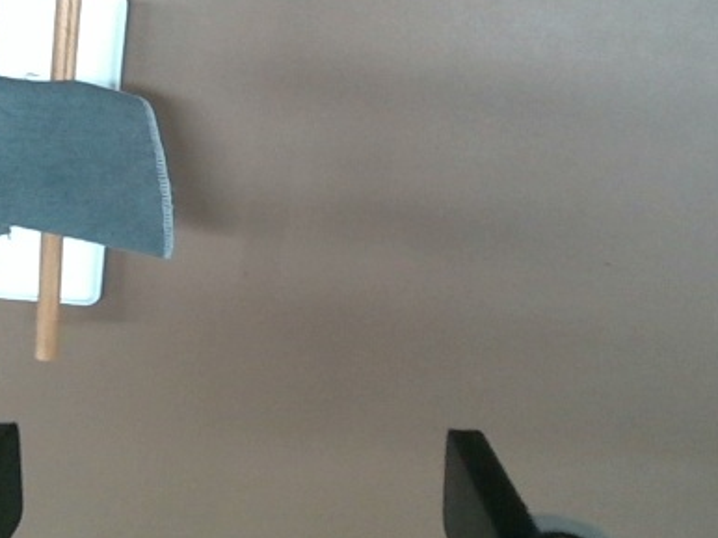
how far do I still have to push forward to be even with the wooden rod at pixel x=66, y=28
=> 10.5 inches
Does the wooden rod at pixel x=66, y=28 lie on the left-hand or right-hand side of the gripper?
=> left
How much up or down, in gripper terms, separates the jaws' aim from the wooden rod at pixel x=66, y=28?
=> up 5.4 inches
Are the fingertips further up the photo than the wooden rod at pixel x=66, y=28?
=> no
